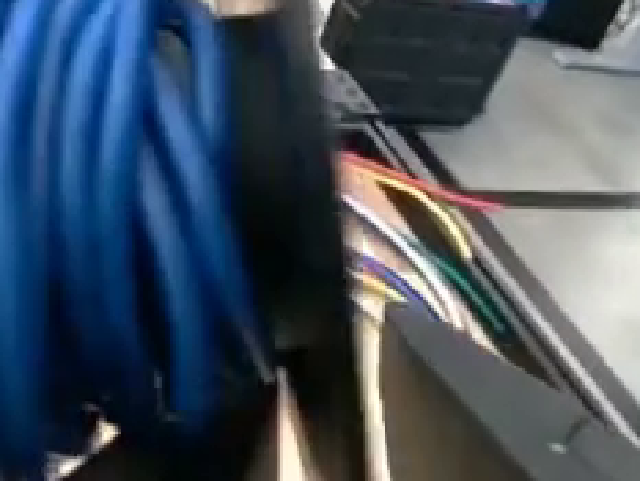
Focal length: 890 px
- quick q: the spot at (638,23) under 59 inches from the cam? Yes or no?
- No.
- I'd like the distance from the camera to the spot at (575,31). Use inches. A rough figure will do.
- 133 inches.
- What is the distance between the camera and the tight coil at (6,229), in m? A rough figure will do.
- 0.07 meters.
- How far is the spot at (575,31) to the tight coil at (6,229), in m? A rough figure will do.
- 3.53 meters.
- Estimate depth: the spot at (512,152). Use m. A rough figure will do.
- 2.53 meters.
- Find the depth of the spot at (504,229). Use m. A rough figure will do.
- 2.20 meters.
